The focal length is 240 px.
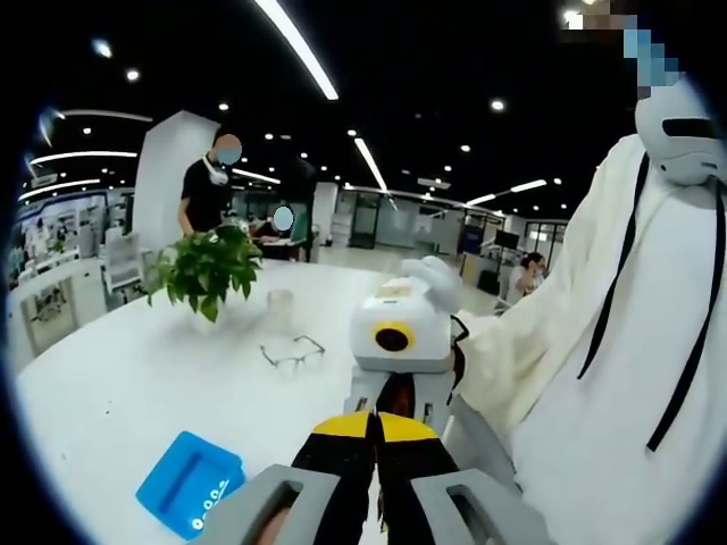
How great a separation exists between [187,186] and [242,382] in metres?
1.289

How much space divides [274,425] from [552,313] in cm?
49.3

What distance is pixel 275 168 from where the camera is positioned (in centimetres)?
455.4

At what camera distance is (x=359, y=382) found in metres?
0.188

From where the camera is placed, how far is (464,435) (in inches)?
11.58

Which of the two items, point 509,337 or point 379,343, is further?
point 509,337

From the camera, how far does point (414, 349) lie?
0.534 ft

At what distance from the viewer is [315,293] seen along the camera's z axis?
1.110 m

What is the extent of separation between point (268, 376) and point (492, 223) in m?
5.987

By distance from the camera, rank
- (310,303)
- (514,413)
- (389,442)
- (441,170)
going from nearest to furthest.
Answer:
1. (389,442)
2. (514,413)
3. (310,303)
4. (441,170)

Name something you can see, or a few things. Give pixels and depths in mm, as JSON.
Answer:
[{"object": "potted plant", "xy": [205, 267], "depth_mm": 503}]

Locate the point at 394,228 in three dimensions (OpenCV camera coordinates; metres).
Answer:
(0.385, -1.496, 5.276)

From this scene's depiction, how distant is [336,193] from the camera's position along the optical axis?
16.840 ft

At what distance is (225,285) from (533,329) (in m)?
0.705

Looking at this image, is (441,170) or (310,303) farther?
(441,170)

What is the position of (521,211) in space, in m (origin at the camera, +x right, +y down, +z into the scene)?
(3.811, -2.203, 5.255)

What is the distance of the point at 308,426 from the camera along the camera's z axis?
1.289ft

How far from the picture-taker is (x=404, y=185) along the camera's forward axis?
529.2cm
